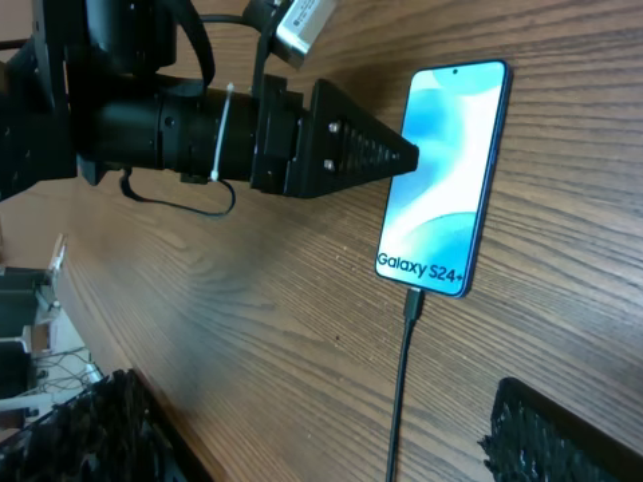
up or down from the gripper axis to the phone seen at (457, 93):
up
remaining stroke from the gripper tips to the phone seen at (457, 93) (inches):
9.4
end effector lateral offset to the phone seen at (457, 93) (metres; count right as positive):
0.091
